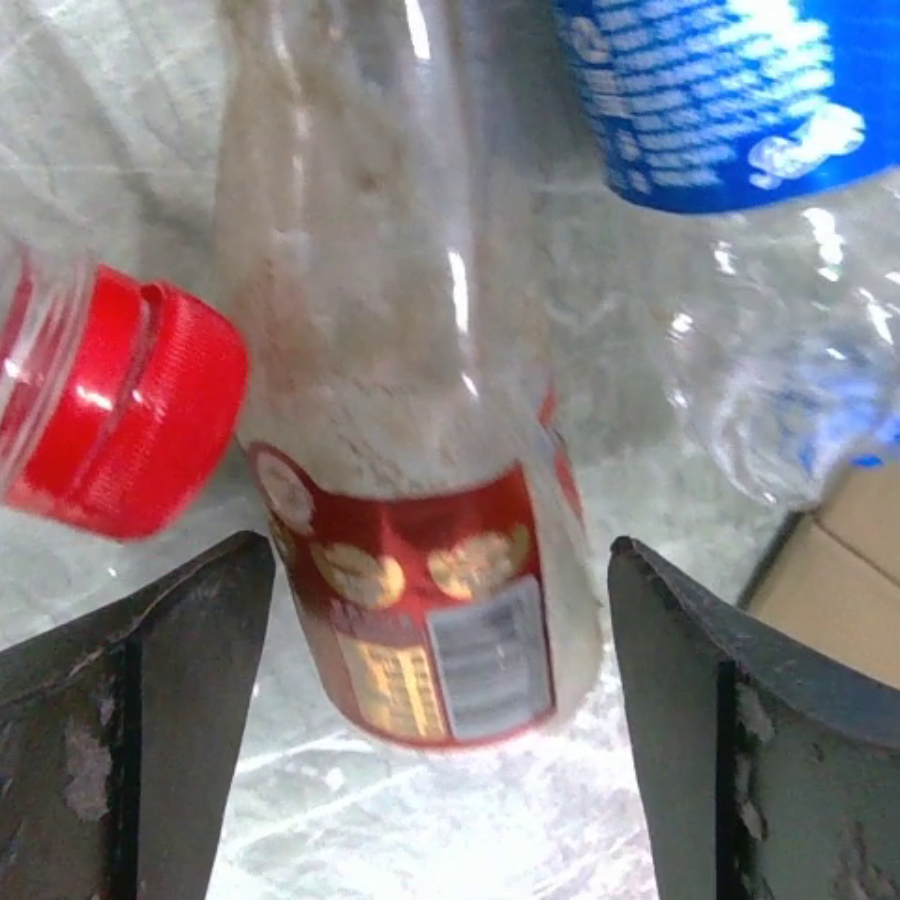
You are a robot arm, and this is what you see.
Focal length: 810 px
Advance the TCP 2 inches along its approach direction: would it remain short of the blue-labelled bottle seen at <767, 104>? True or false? false
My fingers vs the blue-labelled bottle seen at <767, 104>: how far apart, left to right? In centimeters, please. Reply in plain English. Centering the tool tip on the blue-labelled bottle seen at <767, 104> calls for a sideways translation of 4.6 centimeters to the right.
